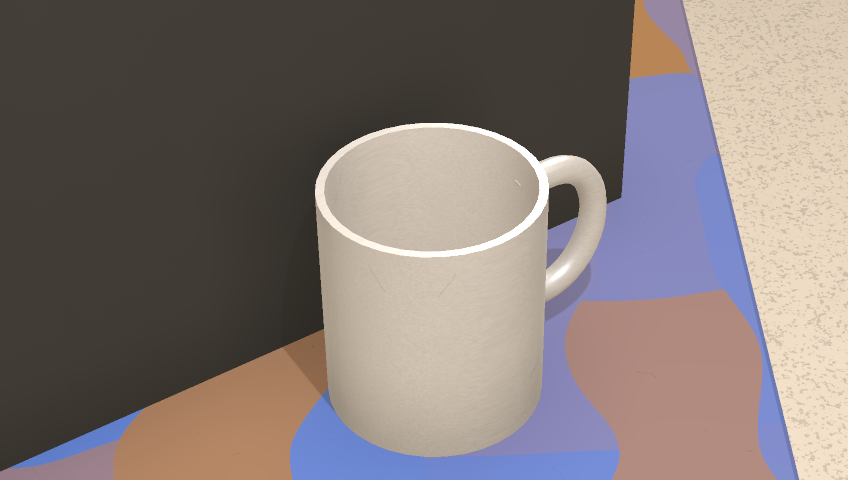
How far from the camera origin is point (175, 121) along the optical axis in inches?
20.66

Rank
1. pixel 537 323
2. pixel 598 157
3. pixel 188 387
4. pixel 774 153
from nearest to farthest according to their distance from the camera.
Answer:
pixel 537 323 → pixel 188 387 → pixel 598 157 → pixel 774 153

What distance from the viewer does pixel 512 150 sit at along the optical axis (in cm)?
55.5

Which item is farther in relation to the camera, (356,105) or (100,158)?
(356,105)

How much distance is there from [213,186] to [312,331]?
86mm

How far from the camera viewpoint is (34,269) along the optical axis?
522 millimetres

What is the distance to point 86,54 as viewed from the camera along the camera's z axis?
1.618ft

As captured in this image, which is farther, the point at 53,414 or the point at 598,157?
the point at 598,157

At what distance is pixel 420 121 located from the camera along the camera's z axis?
1.930ft

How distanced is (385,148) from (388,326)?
0.071 metres

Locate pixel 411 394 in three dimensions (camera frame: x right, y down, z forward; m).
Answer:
(-0.004, 0.051, 0.542)

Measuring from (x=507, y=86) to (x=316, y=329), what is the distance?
4.51 inches

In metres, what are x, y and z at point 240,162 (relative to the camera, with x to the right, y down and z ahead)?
(-0.061, -0.026, 0.549)

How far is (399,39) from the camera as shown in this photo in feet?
1.847

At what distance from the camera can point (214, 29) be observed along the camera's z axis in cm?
51.6

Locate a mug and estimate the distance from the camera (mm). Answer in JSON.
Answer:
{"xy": [450, 312], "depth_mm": 520}

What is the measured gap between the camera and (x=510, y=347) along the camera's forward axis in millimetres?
541

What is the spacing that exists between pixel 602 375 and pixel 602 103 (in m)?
0.114
